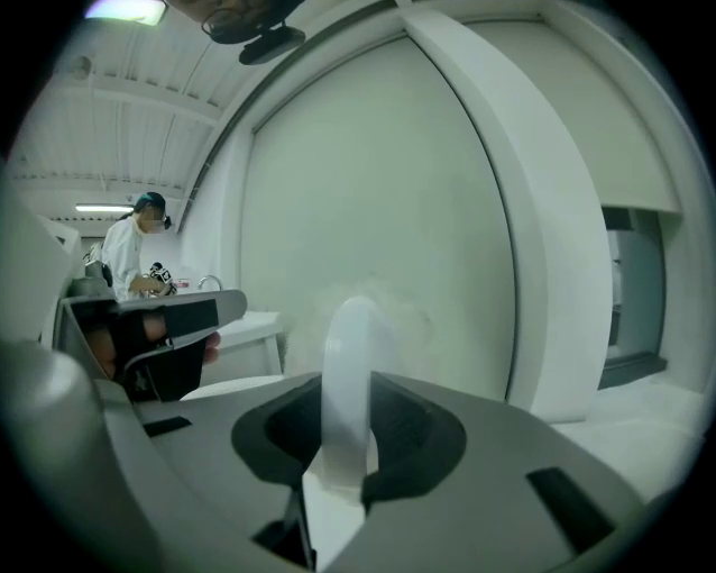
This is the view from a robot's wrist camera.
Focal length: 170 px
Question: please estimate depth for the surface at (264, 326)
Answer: ~0.628 metres

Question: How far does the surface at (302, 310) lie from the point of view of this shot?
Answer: ~0.716 metres

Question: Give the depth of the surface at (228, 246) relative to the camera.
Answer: ~1.024 metres

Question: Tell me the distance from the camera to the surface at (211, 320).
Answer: ~0.109 metres

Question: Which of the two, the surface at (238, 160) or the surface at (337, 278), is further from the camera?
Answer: the surface at (238, 160)

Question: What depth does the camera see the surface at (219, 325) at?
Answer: ~0.116 metres

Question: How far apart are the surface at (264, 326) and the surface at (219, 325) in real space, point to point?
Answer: ~0.592 metres

